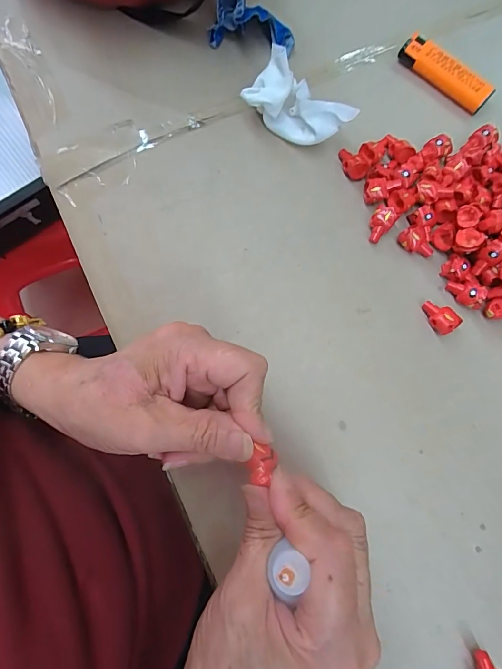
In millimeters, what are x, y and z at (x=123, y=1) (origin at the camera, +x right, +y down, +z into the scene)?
(-108, -281, 324)

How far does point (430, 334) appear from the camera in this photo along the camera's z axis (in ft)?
0.88

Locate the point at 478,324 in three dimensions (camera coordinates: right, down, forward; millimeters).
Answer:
(162, -7, 270)

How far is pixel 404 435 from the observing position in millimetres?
250

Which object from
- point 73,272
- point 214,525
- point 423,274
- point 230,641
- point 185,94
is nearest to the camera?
point 230,641

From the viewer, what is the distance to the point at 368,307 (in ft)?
0.89

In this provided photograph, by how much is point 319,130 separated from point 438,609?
0.32m

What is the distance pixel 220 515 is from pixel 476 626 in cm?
16.3

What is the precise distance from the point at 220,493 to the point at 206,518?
19 mm

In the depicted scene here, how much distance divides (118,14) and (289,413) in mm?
371

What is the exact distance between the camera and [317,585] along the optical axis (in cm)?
15.0

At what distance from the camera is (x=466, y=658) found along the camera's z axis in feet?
0.71

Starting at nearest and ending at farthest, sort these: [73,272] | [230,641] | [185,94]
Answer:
[230,641]
[185,94]
[73,272]

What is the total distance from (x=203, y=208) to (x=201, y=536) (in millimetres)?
230

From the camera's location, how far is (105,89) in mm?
316

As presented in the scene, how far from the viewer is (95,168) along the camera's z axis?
0.30m

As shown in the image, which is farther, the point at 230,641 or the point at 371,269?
the point at 371,269

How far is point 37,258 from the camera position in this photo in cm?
60.2

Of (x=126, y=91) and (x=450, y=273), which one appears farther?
(x=126, y=91)

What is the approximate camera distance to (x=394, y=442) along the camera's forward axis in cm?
24.9

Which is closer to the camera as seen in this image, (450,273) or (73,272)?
(450,273)

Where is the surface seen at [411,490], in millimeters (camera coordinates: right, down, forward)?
(102, 99, 239)

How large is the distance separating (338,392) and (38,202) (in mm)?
477
